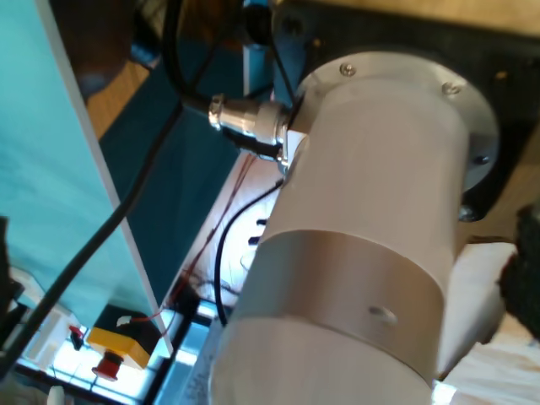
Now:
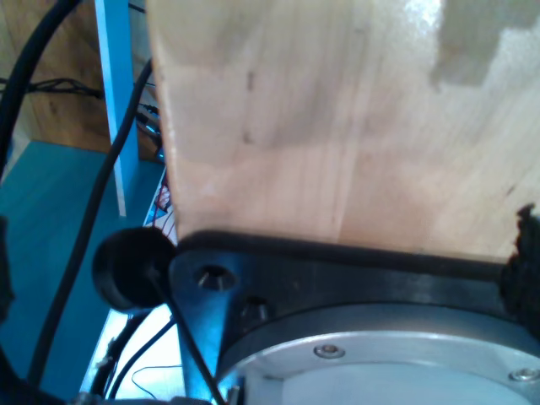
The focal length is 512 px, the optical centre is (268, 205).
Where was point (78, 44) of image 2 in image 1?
out of view
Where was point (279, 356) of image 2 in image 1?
[323, 74]
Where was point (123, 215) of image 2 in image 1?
hidden
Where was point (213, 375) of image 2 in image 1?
[289, 93]
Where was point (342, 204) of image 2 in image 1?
out of view
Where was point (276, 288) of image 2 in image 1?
[324, 34]
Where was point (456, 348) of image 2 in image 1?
[411, 65]
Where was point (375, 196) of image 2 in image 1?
out of view
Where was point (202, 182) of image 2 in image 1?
out of view
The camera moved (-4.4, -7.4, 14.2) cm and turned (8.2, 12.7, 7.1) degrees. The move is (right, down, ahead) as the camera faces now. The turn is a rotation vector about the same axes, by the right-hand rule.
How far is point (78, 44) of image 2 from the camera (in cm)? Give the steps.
Same point in image 1: out of view, so can't triangulate
Estimated depth ≈ 118.8 cm
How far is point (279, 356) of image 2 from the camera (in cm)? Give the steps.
Same point in image 1: (323, 74)
Lens distortion: small
Corrected for the turn = (323, 74) rotated by (-8.2, -12.7, -7.1) degrees = (197, 151)
Disparity in y = 151 - 356 = -205 px
Pixels from centre = 151 - 205 = -54 px
Depth = (focal length * move down - pixels from centre * move ahead) / disparity = (512 * (-7.4) - (-54) * 14.2) / (-205) = (-3788.8 - (-766.8)) / (-205) = -3022 / (-205) = 14.7 cm
